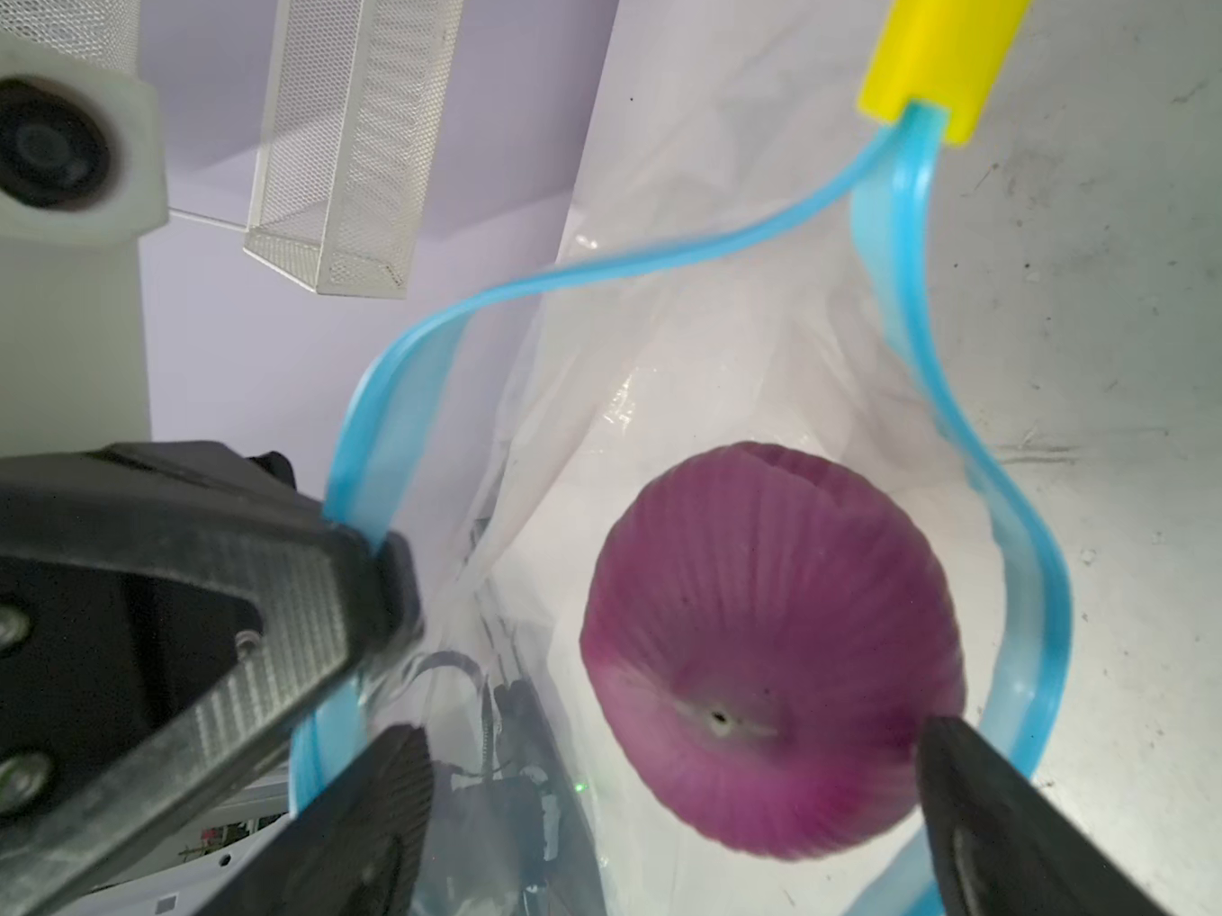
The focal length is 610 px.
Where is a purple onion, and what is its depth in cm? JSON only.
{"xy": [768, 630], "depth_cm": 9.8}
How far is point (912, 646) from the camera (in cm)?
9.6
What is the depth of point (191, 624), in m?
0.109
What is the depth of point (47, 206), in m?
0.112
